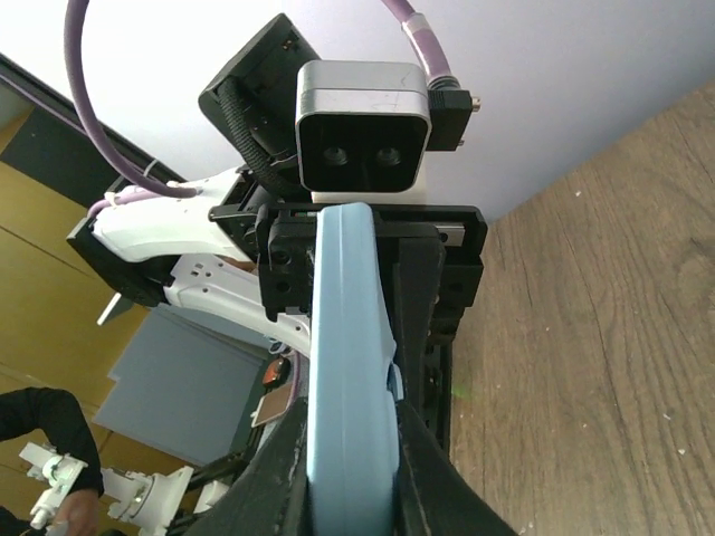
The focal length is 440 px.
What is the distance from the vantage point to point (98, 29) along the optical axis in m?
0.612

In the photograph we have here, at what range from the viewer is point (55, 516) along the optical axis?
0.852m

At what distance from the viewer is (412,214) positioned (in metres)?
0.195

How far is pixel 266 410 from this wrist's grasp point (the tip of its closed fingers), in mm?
872

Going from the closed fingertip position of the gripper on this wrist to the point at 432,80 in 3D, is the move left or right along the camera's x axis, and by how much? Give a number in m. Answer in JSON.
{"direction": "right", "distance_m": 0.027}

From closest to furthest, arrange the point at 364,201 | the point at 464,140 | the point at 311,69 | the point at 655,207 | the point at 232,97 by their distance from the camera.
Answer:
the point at 311,69 < the point at 364,201 < the point at 232,97 < the point at 655,207 < the point at 464,140

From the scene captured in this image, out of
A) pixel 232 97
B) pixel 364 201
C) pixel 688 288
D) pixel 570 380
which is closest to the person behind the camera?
pixel 364 201

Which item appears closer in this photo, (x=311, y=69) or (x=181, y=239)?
(x=311, y=69)

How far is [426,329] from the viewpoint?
154 millimetres

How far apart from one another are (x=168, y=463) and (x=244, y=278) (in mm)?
3250

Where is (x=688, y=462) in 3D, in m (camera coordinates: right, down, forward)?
(0.226, 0.132, 0.293)

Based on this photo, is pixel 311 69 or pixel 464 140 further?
pixel 464 140

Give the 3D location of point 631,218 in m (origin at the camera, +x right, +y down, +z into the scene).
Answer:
(0.287, -0.052, 0.448)

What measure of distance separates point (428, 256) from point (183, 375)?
3.613m

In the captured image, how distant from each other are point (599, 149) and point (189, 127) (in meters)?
0.627

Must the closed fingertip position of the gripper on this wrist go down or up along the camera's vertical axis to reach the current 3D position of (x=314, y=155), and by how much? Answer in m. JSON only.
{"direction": "up", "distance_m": 0.072}

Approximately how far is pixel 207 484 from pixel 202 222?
0.843m

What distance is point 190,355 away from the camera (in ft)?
11.452

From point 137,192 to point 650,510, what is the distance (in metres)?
0.478

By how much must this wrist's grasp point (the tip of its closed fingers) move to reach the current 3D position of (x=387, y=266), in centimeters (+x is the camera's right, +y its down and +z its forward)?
(1.2, -3.5, 8.9)

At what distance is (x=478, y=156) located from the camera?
0.657 metres

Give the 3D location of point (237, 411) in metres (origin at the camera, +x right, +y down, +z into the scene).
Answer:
(-0.951, 1.158, 3.503)

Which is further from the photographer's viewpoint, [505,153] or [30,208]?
[30,208]

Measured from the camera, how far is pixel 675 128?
0.470 meters

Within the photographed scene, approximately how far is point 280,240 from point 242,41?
528 mm

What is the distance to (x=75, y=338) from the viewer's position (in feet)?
10.288

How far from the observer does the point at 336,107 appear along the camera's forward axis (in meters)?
0.130
